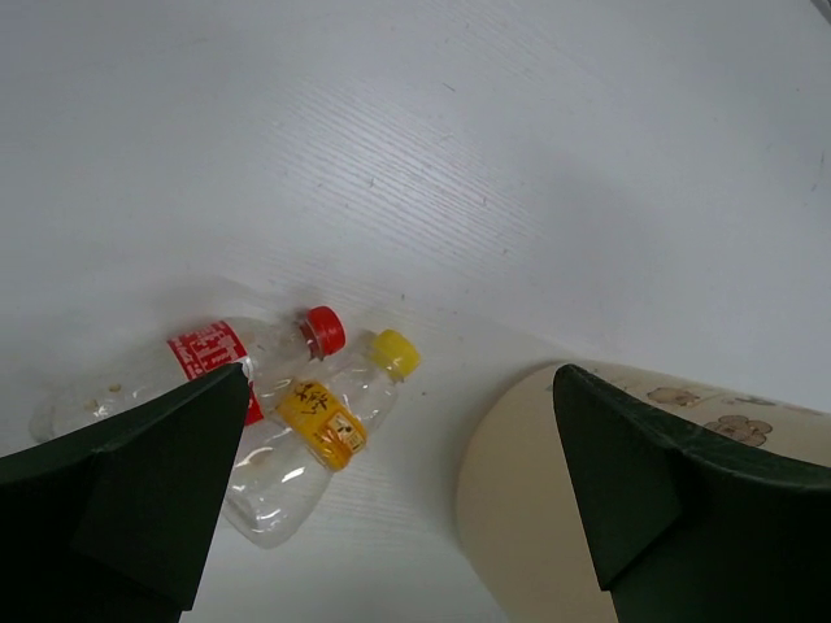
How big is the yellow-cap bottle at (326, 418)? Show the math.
Actual size: about 15.1 cm
Edge pixels: (238, 526), (397, 332)
Size in the image = sqrt((397 - 238)^2 + (526 - 332)^2) = 251 px
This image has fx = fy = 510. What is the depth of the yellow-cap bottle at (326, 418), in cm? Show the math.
Depth = focal length * actual size / size in the image = 510 * 15.1 / 251 = 30.7 cm
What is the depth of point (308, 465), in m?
0.32
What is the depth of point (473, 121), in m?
0.36
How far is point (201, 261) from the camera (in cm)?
29.6
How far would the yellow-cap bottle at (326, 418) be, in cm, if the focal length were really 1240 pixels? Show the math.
Depth = focal length * actual size / size in the image = 1240 * 15.1 / 251 = 74.6 cm
